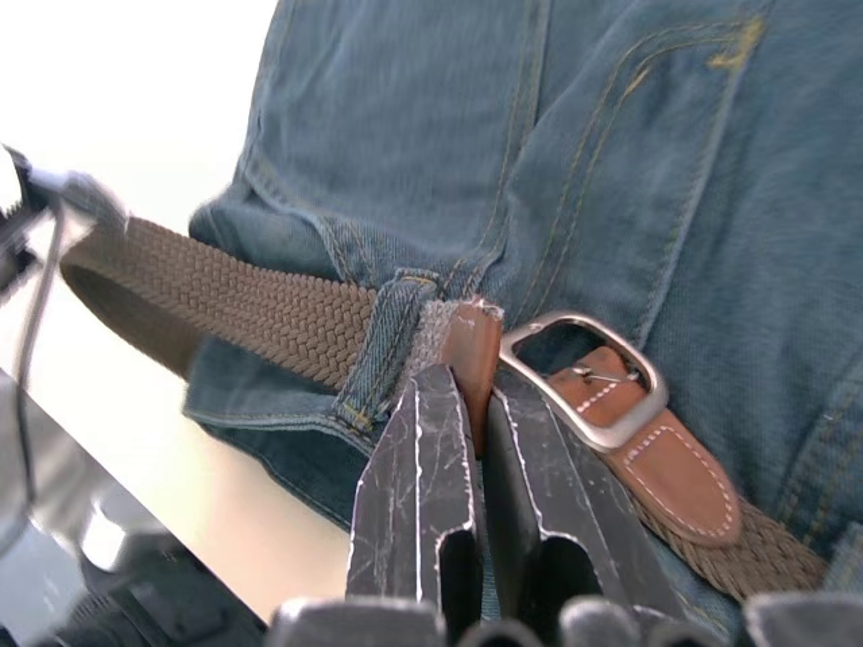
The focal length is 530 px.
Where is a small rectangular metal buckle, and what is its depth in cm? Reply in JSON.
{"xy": [603, 438], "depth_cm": 11.9}
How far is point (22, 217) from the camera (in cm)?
20.6
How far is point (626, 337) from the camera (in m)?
0.15
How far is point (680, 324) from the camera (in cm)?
14.2
